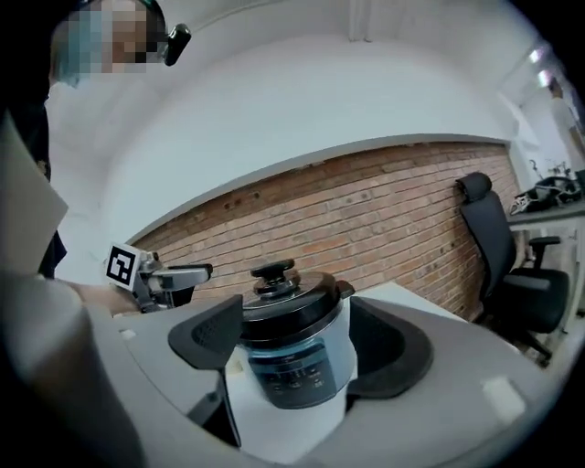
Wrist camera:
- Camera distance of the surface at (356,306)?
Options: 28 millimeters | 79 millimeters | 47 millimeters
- 79 millimeters
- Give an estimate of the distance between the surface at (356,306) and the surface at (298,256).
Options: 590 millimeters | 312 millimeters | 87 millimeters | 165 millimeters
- 590 millimeters
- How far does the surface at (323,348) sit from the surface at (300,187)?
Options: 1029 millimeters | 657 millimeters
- 657 millimeters
